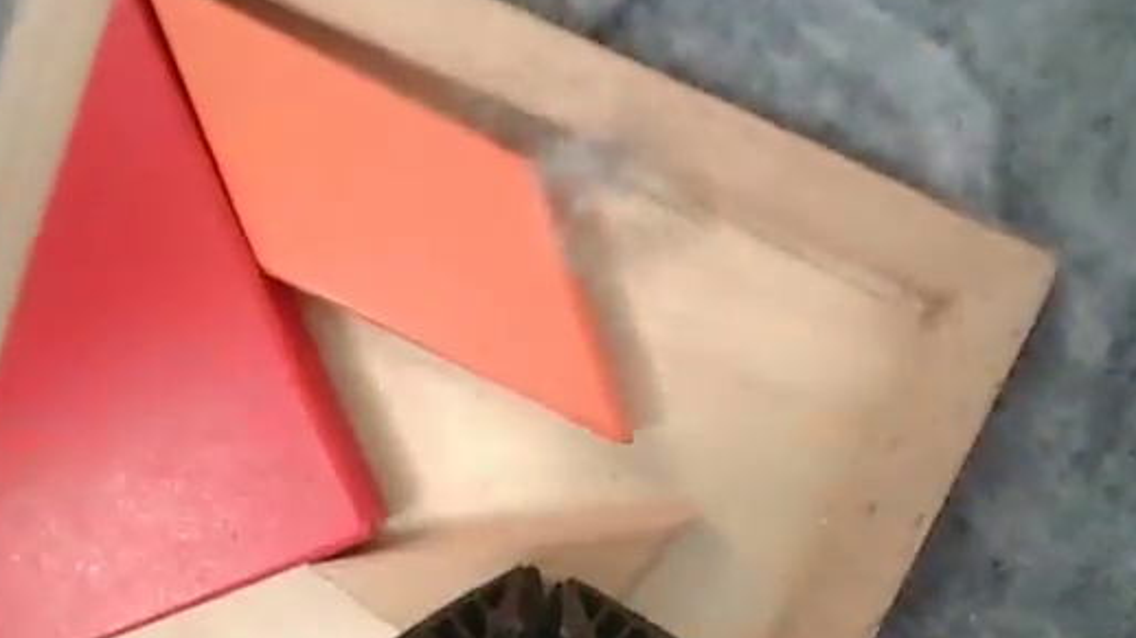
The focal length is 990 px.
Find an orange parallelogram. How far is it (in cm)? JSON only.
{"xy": [391, 218], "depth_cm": 11.9}
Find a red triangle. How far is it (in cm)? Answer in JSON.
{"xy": [119, 406], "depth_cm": 12.5}
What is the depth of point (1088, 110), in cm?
12.2
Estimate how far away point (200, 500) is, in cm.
12.6
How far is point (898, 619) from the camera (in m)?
0.135
